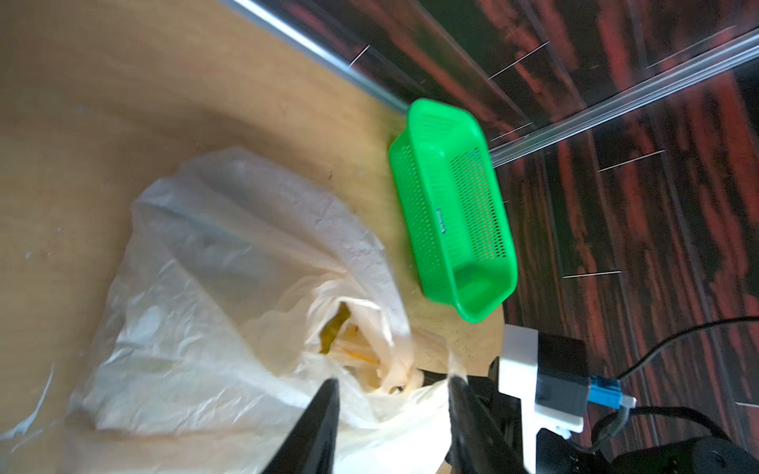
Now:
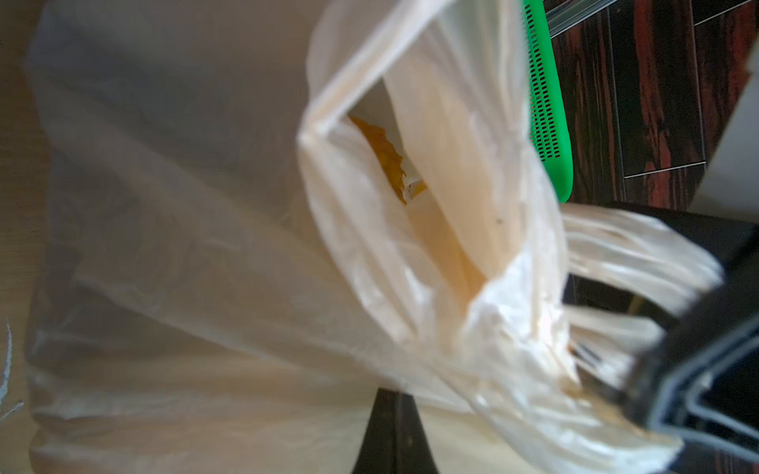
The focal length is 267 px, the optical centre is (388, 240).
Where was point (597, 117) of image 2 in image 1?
[539, 226]
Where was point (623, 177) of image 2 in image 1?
[562, 277]
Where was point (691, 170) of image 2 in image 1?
[612, 275]
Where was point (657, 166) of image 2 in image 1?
[586, 269]
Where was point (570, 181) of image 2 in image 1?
[514, 278]
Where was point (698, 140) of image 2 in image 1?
[613, 253]
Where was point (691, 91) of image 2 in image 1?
[603, 216]
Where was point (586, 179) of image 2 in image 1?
[535, 276]
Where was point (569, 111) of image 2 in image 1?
[518, 219]
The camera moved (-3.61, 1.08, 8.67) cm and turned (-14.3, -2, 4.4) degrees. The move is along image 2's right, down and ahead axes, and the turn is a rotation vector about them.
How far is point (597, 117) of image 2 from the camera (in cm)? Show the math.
Match in image 1: (539, 226)
Lens distortion: small, but non-square pixels can throw off triangulation
Depth ≈ 57.6 cm
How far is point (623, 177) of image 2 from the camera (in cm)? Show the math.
Match in image 1: (562, 277)
Lens distortion: small
With the camera's turn undone = (562, 277) rotated by (14.3, 2, -4.4) degrees = (576, 196)
Shift in x = 576 − 623 = -47 px
Pixels from centre = 576 − 388 = 188 px
Depth = (focal length × move right − pixels from centre × move ahead) / shift = (267 × (-3.61) − 188 × 8.67) / (-47) = (-963.87 − 1629.96) / (-47) = -2593.83 / (-47) = 55.2 cm
